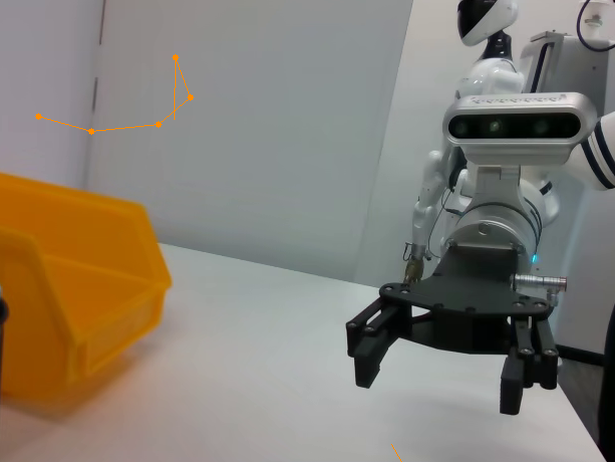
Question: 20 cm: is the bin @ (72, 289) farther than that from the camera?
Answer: Yes.

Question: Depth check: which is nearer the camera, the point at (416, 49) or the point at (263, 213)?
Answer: The point at (263, 213).

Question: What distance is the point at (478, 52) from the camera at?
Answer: Around 259.9 cm.

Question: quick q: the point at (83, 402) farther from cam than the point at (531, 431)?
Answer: No.

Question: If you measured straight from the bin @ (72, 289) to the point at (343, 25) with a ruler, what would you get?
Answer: Around 49.2 cm.

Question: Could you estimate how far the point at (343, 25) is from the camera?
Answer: Around 80.0 cm.

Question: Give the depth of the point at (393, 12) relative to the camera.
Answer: Around 79.3 cm.

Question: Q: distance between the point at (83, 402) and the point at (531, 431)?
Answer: Around 34.9 cm.

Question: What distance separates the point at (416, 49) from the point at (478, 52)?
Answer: Around 25.7 cm.

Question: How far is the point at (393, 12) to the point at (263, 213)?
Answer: Around 31.6 cm.

